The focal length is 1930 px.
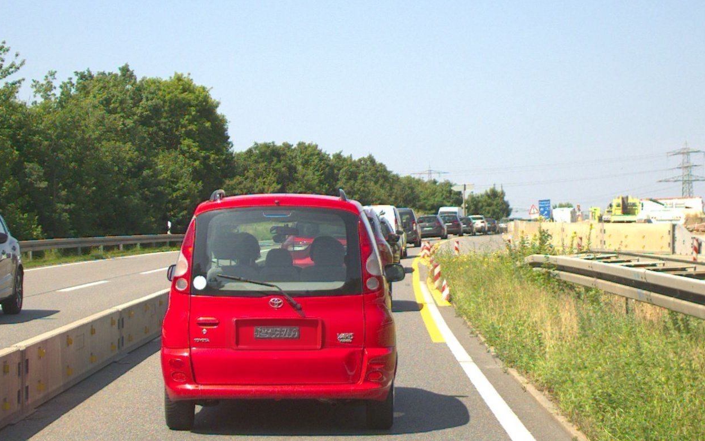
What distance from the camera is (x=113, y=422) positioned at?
14019 mm

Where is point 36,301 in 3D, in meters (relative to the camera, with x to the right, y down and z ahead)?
(-5.02, 1.28, 30.61)

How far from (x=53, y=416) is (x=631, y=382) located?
14.6 feet

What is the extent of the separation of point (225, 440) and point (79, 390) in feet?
11.2

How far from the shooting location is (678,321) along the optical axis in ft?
59.4

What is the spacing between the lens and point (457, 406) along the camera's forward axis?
15.4 meters

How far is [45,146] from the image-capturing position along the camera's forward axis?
3010 inches

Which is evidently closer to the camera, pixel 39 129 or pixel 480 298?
pixel 480 298

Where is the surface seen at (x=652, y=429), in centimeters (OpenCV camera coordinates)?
(178, 123, 1153)

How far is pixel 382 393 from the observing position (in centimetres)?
1285

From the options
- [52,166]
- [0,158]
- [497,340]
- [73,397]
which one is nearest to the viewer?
[73,397]

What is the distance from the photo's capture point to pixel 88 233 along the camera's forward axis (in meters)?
77.2

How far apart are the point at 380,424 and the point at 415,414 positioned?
1767mm

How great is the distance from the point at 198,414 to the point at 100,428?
107cm

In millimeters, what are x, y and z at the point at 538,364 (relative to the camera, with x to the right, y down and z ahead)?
(1689, 1297, 17611)

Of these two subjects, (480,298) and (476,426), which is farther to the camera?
(480,298)

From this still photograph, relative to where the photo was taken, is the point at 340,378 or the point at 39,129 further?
the point at 39,129

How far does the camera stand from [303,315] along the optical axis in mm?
13031

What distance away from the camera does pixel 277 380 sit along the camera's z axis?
42.0ft

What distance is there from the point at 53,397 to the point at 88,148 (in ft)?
215

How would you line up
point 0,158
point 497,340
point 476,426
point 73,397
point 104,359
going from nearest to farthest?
1. point 476,426
2. point 73,397
3. point 104,359
4. point 497,340
5. point 0,158

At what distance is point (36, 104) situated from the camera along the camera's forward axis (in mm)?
66014

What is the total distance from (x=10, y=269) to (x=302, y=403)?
15.5 meters
